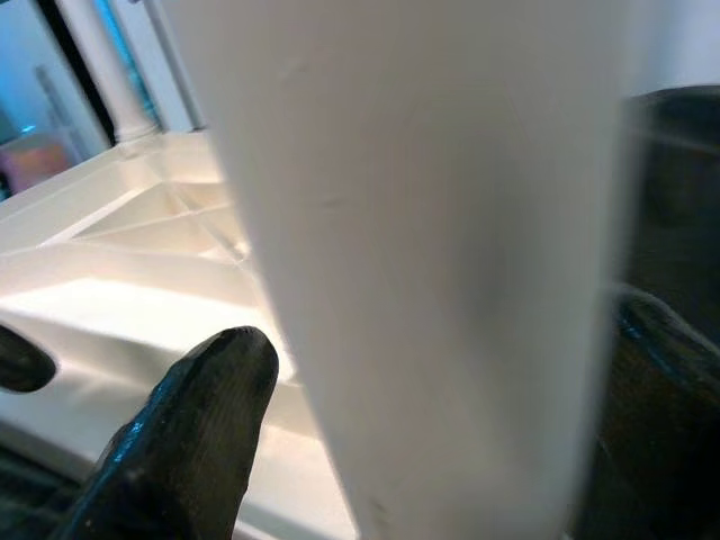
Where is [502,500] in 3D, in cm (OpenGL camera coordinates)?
(2.2, -3.6, -6.9)

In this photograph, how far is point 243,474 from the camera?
7.5 centimetres

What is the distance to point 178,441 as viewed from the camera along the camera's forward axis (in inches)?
2.47

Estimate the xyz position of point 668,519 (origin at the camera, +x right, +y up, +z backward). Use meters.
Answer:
(0.042, -0.035, -0.062)

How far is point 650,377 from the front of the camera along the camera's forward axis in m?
0.069

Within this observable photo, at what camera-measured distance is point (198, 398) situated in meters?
0.068

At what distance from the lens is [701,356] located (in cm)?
6.6

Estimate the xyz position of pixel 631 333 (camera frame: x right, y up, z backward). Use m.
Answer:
(0.041, -0.011, -0.069)

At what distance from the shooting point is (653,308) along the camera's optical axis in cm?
7.3

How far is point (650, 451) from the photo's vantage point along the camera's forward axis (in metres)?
0.067

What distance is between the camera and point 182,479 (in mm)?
62

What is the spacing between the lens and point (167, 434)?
0.062 meters
